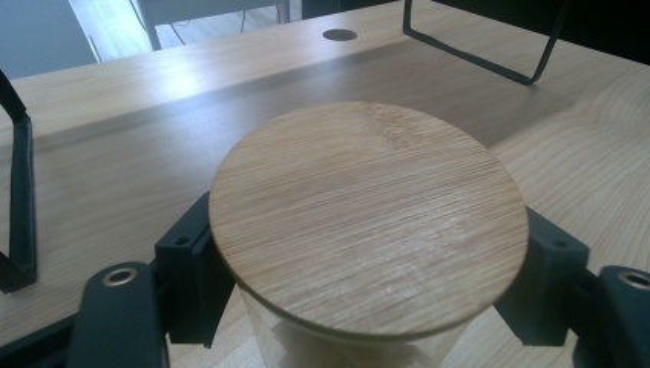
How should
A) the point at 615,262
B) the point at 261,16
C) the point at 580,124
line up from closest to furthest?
the point at 615,262, the point at 580,124, the point at 261,16

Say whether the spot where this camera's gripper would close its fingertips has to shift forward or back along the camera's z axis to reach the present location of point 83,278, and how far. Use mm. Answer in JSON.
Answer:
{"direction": "forward", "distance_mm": 71}

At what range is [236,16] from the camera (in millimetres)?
2449

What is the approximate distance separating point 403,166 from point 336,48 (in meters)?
0.404

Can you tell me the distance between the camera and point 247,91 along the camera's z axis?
0.344 meters

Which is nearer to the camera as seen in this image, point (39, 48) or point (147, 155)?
point (147, 155)

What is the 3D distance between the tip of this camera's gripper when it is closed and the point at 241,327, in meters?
0.098

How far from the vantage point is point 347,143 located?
70 millimetres

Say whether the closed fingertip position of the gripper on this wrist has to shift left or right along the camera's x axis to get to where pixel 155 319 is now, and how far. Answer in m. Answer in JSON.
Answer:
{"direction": "left", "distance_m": 0.037}

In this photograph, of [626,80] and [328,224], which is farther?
[626,80]

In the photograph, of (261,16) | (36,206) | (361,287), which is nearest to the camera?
(361,287)

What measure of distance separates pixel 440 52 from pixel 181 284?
0.443m

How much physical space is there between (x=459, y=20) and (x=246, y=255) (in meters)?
0.589

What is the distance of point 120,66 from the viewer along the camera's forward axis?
1.266ft

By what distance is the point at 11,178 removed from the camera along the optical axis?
0.787 ft

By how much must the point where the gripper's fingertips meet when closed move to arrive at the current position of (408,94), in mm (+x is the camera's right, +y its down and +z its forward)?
(77, -101, 231)

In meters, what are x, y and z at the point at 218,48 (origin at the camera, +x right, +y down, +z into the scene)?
(-0.138, -0.177, 0.430)

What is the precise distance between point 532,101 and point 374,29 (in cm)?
24.8

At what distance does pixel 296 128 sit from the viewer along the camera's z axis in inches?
2.92

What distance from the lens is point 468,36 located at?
472mm

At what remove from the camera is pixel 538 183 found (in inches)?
9.66

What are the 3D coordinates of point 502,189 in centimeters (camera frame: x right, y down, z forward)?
(3.4, 0.1, 6.4)

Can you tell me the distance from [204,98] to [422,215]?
32.0 cm

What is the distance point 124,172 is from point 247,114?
0.115m

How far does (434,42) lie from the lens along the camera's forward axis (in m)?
0.444

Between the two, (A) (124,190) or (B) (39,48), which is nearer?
(A) (124,190)

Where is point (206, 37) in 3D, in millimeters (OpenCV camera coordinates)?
(-771, -952, 2148)
